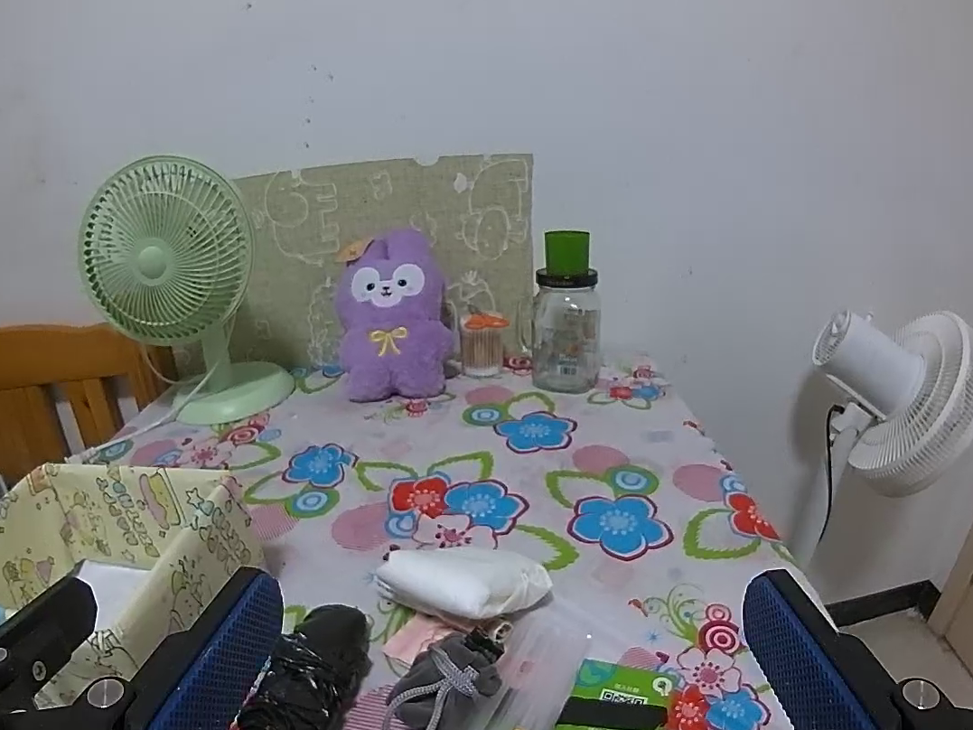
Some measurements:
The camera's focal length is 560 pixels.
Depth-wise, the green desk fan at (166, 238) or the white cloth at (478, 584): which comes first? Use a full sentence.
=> Comparing the green desk fan at (166, 238) with the white cloth at (478, 584), the nearer to the camera is the white cloth.
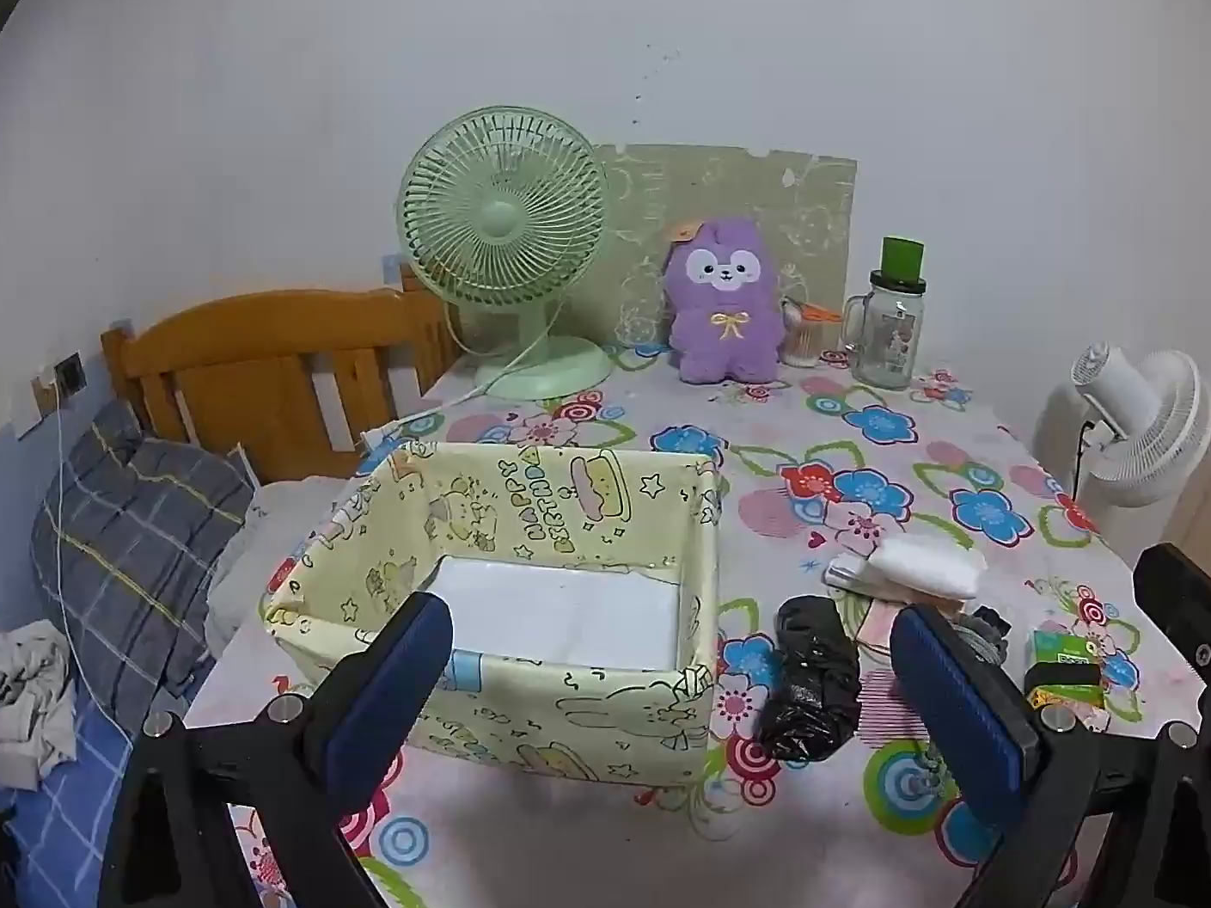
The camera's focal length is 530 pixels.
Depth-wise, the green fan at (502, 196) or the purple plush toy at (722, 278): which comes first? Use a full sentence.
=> Comparing the green fan at (502, 196) with the purple plush toy at (722, 278), the nearer to the camera is the green fan.
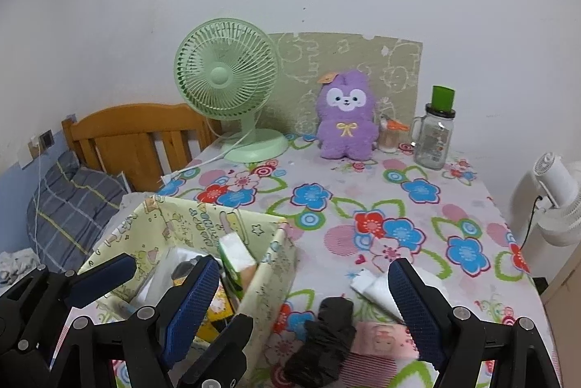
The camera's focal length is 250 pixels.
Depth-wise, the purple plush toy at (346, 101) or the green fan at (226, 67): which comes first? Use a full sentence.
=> Comparing the purple plush toy at (346, 101) with the green fan at (226, 67), the nearer to the camera is the green fan.
